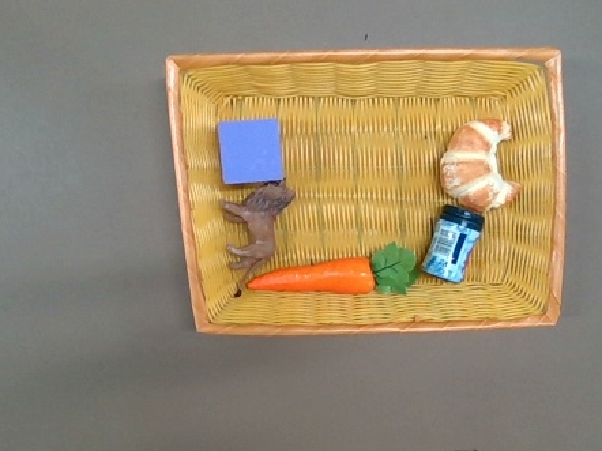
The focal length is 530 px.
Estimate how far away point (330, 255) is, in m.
0.607
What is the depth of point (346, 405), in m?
0.641
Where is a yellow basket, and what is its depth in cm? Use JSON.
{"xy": [369, 117], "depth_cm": 58.1}
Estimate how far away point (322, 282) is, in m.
0.589
